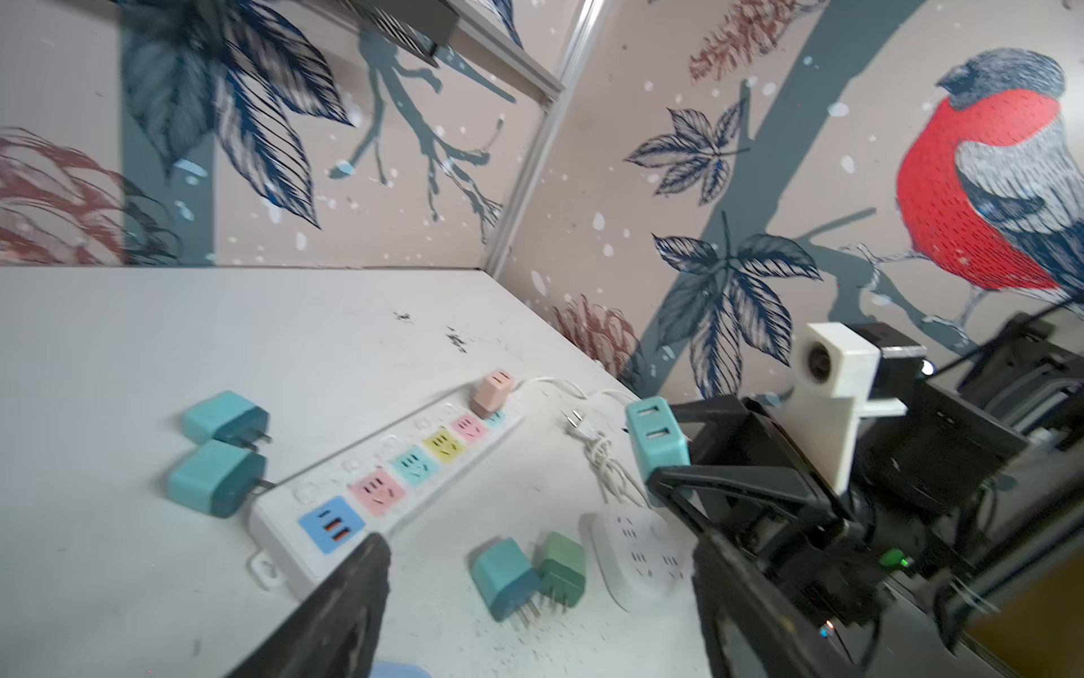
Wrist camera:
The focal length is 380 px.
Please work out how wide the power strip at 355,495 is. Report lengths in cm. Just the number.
8.3
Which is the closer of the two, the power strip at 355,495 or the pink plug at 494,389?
power strip
